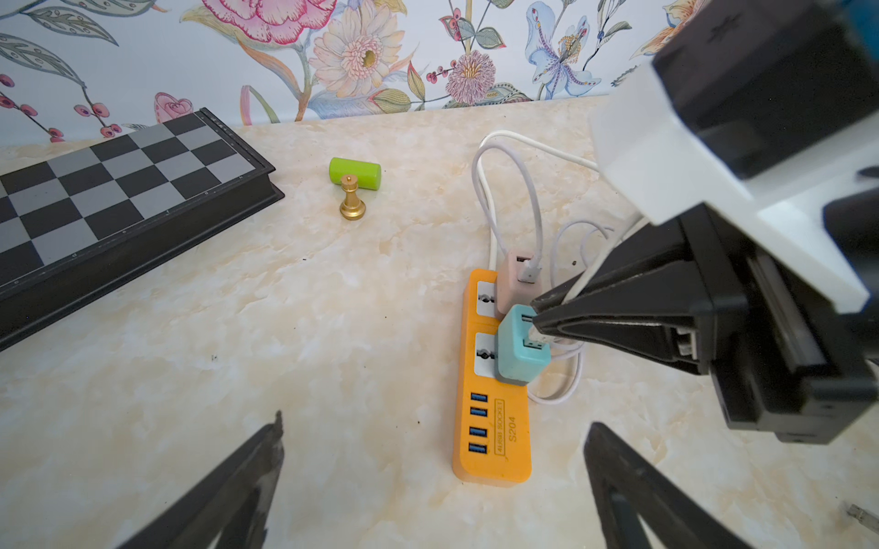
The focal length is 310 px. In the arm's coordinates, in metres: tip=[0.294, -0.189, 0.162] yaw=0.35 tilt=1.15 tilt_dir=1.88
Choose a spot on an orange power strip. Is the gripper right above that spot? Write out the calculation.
Orange power strip: at (492, 431)
Where the gripper would land: (413, 491)
Offset right in the image ~ 0.051 m
Offset up in the image ~ 0.030 m
Image right, in the arm's axes = (cos(yaw), sin(yaw)) = (cos(0.35), sin(0.35)) = (0.939, 0.343)
Image up, in the arm's axes = (-sin(yaw), cos(yaw)) = (-0.343, 0.939)
Move = offset right * image right + offset up * image up = 0.051 * (0.939, 0.343) + 0.030 * (-0.343, 0.939) = (0.038, 0.046) m
Goal = tip + move = (0.294, -0.189) + (0.038, 0.046) = (0.332, -0.143) m
Length of the move = sqrt(0.038**2 + 0.046**2) = 0.060 m
Lined up (within 0.02 m)? 0.060 >= 0.02, so no
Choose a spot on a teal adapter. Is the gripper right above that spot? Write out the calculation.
Teal adapter: at (523, 355)
Where the gripper would land: (413, 491)
Offset right in the image ~ 0.064 m
Offset up in the image ~ 0.063 m
Image right, in the arm's axes = (cos(yaw), sin(yaw)) = (cos(0.35), sin(0.35)) = (0.939, 0.343)
Image up, in the arm's axes = (-sin(yaw), cos(yaw)) = (-0.343, 0.939)
Move = offset right * image right + offset up * image up = 0.064 * (0.939, 0.343) + 0.063 * (-0.343, 0.939) = (0.038, 0.081) m
Goal = tip + move = (0.294, -0.189) + (0.038, 0.081) = (0.332, -0.108) m
Length of the move = sqrt(0.038**2 + 0.081**2) = 0.089 m
Lined up (within 0.02 m)? 0.089 >= 0.02, so no
